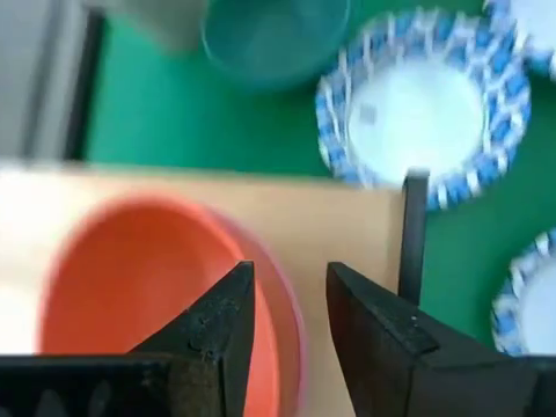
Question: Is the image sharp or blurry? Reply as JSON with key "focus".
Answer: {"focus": "blurry"}

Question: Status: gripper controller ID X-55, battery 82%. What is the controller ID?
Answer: X-55

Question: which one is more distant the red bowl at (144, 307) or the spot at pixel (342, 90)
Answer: The spot at pixel (342, 90).

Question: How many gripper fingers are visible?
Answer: Two gripper fingers are visible.

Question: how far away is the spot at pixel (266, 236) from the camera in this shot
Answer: 260 millimetres.

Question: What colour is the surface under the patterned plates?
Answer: The patterned plates are on a green surface.

